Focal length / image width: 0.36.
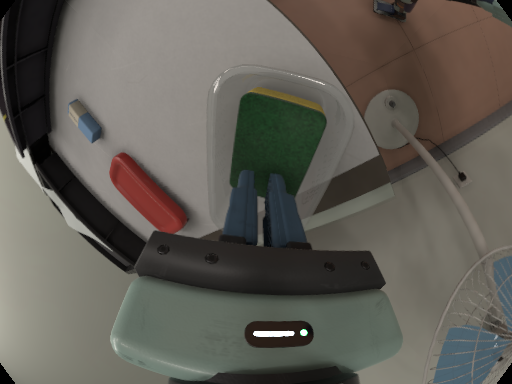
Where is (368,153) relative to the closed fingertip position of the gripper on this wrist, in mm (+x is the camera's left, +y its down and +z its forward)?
(-107, -33, 3)

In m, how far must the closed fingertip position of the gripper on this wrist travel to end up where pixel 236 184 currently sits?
0.032

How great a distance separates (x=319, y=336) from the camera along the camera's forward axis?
38mm

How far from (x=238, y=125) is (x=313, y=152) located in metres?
0.061

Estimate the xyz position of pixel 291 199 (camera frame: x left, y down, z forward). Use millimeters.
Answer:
(-23, 5, 116)

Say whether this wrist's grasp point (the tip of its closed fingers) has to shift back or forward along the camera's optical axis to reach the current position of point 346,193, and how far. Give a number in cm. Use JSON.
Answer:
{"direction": "forward", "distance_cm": 4.0}

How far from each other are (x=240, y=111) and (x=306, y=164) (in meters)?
0.066

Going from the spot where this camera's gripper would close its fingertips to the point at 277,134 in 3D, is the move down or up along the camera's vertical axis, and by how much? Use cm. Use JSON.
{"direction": "up", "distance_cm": 3.8}

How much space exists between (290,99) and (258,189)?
0.086 meters

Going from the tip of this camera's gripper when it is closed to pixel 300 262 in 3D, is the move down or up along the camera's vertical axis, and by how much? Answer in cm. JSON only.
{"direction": "down", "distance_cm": 3.0}

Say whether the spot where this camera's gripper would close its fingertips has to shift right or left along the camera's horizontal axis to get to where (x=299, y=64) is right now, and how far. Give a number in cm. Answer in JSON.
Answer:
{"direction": "right", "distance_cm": 3.2}

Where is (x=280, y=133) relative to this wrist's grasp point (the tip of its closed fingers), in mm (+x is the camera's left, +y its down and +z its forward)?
(-15, -39, -22)

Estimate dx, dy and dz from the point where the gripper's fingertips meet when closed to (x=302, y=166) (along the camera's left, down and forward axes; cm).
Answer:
(-3.5, -1.6, -0.8)

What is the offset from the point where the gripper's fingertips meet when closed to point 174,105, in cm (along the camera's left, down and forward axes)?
(9.1, -8.9, 1.8)

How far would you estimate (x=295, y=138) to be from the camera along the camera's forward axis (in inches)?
5.17

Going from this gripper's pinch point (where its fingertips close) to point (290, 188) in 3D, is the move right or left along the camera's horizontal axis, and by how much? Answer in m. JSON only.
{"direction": "right", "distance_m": 0.028}

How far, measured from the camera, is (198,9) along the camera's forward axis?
100mm

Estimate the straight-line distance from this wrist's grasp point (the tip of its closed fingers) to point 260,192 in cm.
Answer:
2.3

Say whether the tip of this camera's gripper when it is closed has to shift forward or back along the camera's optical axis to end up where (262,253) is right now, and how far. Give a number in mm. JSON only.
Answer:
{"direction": "back", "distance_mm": 89}

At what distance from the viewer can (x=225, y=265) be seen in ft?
0.189
